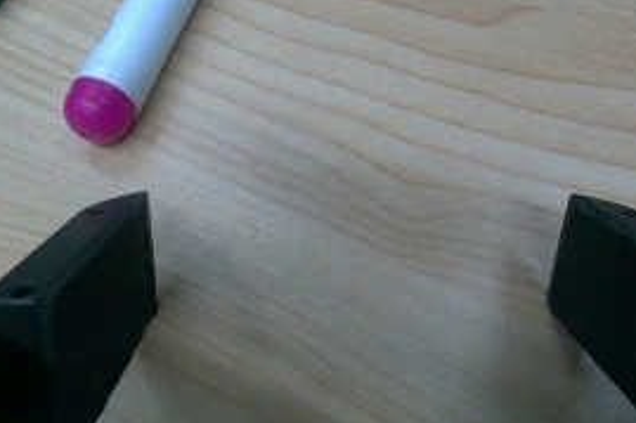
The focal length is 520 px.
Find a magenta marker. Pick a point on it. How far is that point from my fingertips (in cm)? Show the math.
Where the fingertips would meet: pixel (342, 230), depth ≈ 11.2 cm
Magenta marker: pixel (112, 86), depth ≈ 11.3 cm
Ahead = object depth - fingertip depth = 11.3 - 11.2 = 0.1 cm
Right of the fingertips ≈ -5.1 cm
Down from the fingertips ≈ -3.2 cm
Total distance = √(ahead² + right² + down²) = √(0.1² + (-5.1)² + (-3.2)²) = 6.0 cm
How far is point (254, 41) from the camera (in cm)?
13.6
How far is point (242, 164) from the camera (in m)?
0.118
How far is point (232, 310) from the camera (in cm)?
10.2
